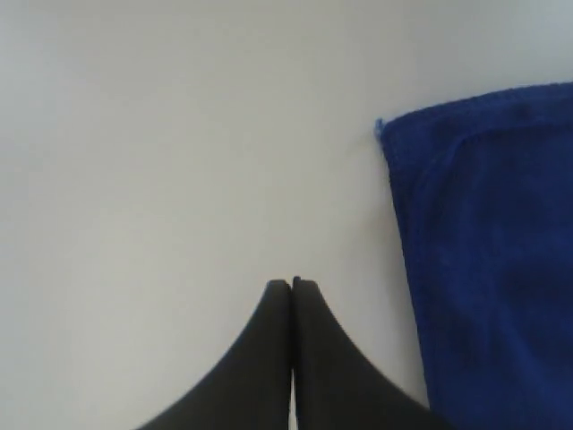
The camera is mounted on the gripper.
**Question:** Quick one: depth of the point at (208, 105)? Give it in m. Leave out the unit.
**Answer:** 0.208

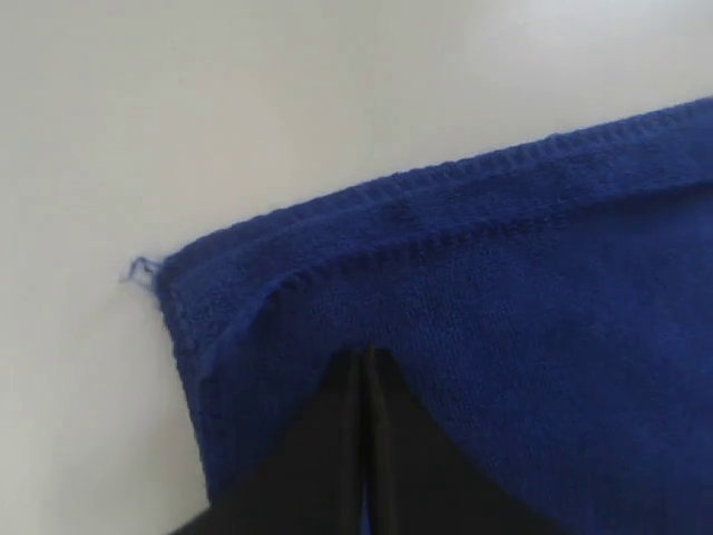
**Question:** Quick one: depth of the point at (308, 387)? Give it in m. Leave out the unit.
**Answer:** 0.122

